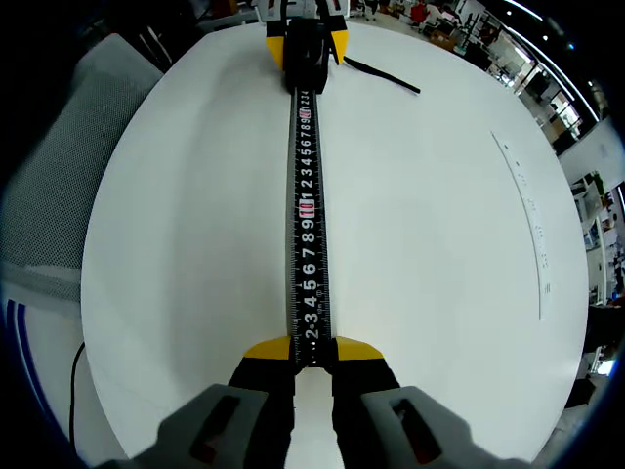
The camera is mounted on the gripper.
If I'm looking through this camera, how far away is the spot at pixel (281, 253)? I need it in inches.
About 5.5 inches.
If I'm looking through this camera, how far away is the spot at pixel (344, 261)? I need it in inches.
About 5.6 inches.
If I'm looking through this camera, how far away is the spot at pixel (453, 222)? I need it in inches.
About 6.2 inches.
If I'm looking through this camera, how far away is the spot at pixel (443, 92)? I need it in inches.
About 8.8 inches.
If I'm looking through this camera, how far away is the spot at pixel (305, 287)? I need it in inches.
About 4.8 inches.
If I'm looking through this camera, how far away is the spot at pixel (310, 178)? I need it in inches.
About 5.7 inches.
From this vantage point, how far off is the spot at pixel (369, 258)? I need it in inches.
About 5.6 inches from the camera.
For the log: distance between the spot at pixel (443, 92) and the spot at pixel (305, 287)? I need it in inches.
I get 14.4 inches.
